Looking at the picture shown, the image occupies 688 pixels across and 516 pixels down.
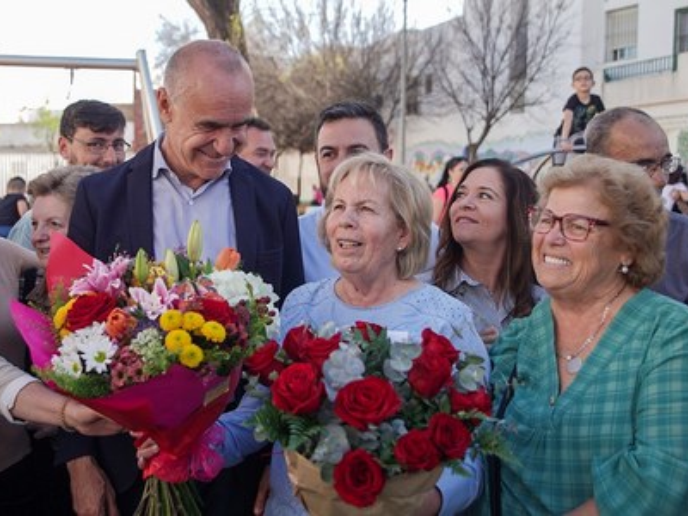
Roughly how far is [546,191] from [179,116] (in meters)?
1.36

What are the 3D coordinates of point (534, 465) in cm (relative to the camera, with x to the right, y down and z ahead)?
(56, 61, 252)

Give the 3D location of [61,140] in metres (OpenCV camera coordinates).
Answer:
(-1.98, -0.82, 5.74)

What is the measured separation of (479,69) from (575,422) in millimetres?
26452

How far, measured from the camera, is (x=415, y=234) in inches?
114

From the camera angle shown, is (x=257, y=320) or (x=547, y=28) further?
(x=547, y=28)

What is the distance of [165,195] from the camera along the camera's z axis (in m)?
3.23

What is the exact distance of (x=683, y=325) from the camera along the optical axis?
2419 millimetres

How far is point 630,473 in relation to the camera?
2318mm

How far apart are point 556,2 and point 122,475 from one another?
26.1 metres

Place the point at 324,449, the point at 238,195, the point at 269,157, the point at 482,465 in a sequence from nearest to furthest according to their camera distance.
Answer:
the point at 324,449, the point at 482,465, the point at 238,195, the point at 269,157

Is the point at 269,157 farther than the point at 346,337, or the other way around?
the point at 269,157

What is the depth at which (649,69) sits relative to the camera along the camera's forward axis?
82.2 ft

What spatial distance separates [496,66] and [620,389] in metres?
25.7

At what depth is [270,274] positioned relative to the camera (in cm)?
322

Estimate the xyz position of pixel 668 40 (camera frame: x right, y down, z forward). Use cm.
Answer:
(919, -618, 2443)

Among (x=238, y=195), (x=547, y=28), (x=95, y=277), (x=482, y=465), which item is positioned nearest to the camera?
(x=95, y=277)

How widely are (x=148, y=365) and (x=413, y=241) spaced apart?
3.78ft

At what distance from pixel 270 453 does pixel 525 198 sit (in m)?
1.60

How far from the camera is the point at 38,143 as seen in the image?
113ft

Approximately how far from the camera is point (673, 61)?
2407 cm

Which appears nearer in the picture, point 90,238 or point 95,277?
point 95,277

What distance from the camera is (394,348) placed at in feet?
6.74
